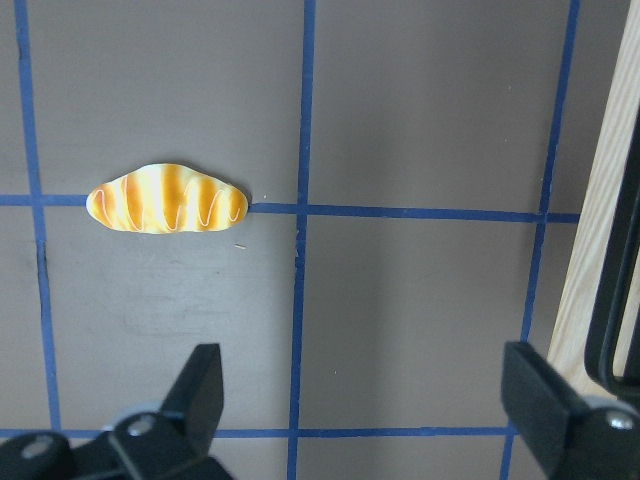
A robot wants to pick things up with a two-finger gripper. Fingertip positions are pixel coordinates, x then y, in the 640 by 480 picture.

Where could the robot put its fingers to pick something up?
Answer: [[167, 152], [174, 240]]

